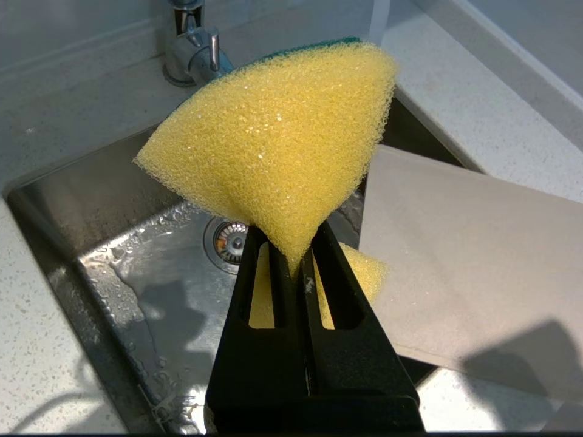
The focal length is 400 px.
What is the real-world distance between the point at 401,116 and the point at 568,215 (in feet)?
0.724

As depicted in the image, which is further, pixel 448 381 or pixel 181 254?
pixel 181 254

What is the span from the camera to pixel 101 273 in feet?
1.649

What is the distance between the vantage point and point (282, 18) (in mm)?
551

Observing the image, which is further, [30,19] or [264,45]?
[264,45]

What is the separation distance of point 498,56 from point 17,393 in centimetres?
65.6

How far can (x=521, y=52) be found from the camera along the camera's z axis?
1.715 feet

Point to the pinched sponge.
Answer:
(278, 139)

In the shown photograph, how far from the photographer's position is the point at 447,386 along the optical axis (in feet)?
1.268

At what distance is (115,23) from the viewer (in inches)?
16.87

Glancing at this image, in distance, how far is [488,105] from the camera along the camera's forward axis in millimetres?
520

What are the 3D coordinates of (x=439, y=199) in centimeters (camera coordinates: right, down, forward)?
(16.0, -2.0, 44.5)

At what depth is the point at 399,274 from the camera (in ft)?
1.316

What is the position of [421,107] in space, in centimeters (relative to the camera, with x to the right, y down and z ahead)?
(15.9, -13.7, 50.1)

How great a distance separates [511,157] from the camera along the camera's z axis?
0.487m

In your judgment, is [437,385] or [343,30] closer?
[437,385]

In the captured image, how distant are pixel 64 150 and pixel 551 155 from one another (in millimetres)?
565

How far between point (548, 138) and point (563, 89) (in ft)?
0.195
